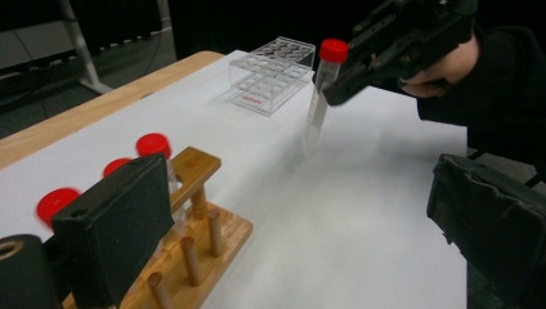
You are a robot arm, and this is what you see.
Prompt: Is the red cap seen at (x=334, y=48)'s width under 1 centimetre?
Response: No.

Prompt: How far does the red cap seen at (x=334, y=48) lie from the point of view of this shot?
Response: About 21.6 centimetres from the camera.

